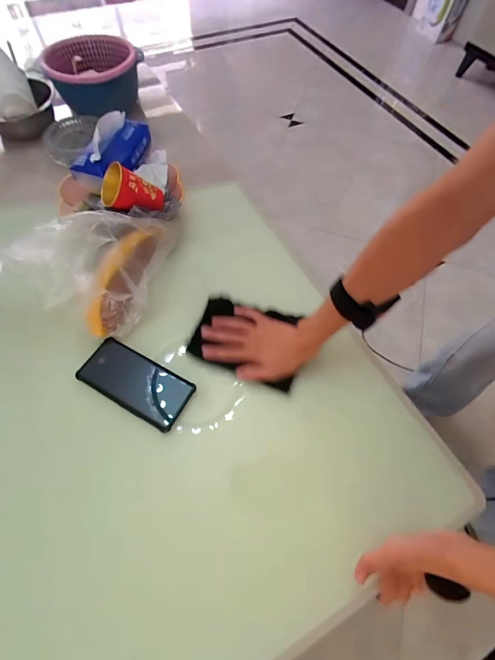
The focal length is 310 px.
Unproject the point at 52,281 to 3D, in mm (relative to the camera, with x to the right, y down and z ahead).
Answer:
(-272, -68, 436)

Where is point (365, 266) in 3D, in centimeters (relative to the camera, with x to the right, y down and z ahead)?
(13.3, -7.2, 35.3)

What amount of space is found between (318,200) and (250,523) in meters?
1.15

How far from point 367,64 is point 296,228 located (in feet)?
4.80

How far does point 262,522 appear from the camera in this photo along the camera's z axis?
0.56 meters

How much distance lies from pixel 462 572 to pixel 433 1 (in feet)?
8.74

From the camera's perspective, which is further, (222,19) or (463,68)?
(222,19)

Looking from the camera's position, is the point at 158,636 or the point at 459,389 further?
the point at 459,389

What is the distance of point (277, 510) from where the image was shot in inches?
22.71

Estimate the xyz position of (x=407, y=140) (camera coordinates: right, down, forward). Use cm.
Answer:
(77.8, -91.7, 151.0)

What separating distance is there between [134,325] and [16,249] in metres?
0.18

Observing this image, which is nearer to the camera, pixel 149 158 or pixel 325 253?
pixel 149 158

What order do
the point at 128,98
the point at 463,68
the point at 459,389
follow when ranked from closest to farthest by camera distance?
the point at 459,389
the point at 128,98
the point at 463,68

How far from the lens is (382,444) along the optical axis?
609mm

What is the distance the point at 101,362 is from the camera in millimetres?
472

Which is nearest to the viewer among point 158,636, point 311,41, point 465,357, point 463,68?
point 158,636

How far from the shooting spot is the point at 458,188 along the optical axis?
26.2 cm

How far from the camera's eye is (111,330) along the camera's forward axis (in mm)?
488

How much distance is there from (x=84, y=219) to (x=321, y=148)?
1.32m

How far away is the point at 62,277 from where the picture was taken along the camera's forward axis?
439 mm

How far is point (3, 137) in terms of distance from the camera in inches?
28.98

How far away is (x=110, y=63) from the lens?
804 millimetres

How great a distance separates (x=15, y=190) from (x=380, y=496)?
1.14 m
